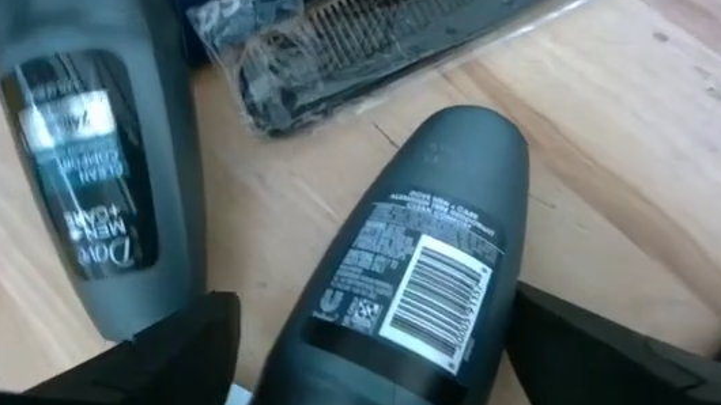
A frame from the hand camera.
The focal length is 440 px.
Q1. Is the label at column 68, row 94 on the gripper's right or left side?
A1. Left

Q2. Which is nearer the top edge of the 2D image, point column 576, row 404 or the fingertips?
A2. The fingertips

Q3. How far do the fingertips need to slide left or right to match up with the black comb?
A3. 0.8 cm to the right

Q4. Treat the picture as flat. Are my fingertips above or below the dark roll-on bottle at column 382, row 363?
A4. Above

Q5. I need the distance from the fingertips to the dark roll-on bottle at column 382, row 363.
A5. About 3.9 cm

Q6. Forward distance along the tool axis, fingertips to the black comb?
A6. About 2.0 cm

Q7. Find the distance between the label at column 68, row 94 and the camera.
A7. About 8.5 cm

